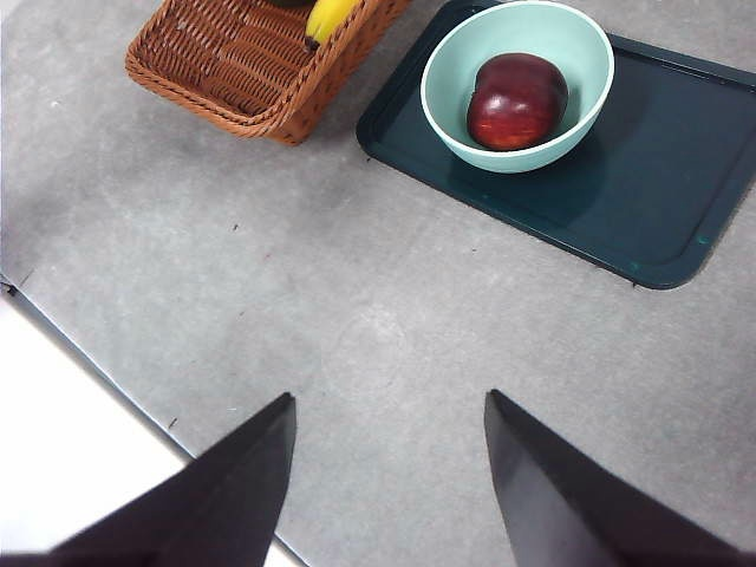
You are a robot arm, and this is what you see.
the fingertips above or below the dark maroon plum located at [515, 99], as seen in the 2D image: Below.
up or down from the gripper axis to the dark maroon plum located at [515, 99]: Up.
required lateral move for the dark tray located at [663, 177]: Right.
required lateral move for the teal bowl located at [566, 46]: Right.
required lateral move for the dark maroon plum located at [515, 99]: Right.
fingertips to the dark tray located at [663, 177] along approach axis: 24 cm.
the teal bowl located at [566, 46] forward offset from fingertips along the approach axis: 28 cm.
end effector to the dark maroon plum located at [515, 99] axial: 25 cm.
